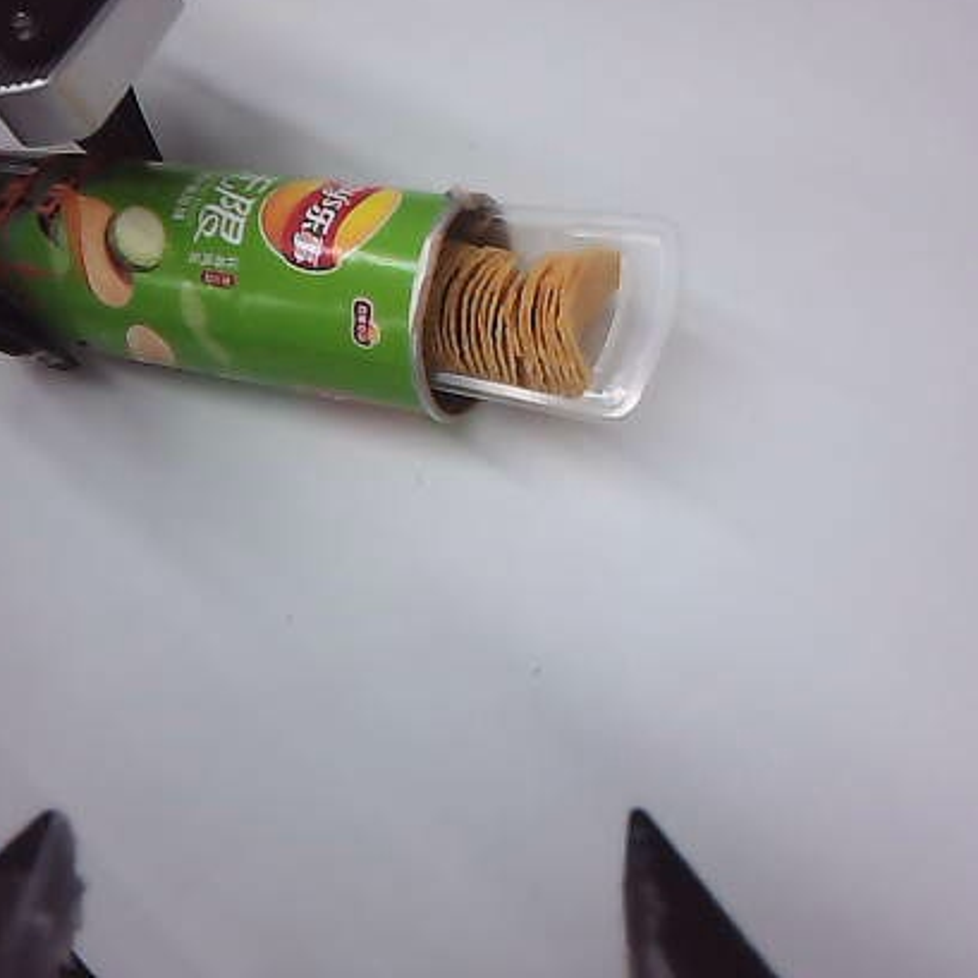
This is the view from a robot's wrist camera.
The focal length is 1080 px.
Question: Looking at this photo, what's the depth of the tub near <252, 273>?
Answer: It's roughly 30.6 cm from the lens.

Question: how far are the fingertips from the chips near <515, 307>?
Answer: Distance is 20.2 cm.

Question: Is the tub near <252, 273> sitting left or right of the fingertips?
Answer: My answer: left.

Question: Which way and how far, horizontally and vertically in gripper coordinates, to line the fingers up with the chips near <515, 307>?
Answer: Shift 2.4 cm to the right and 4.7 cm down.

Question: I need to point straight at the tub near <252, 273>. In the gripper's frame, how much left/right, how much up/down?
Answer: The in-plane displacement from the gripper axis to the tub near <252, 273> amounts to 5.0 cm to the left and 4.8 cm down.

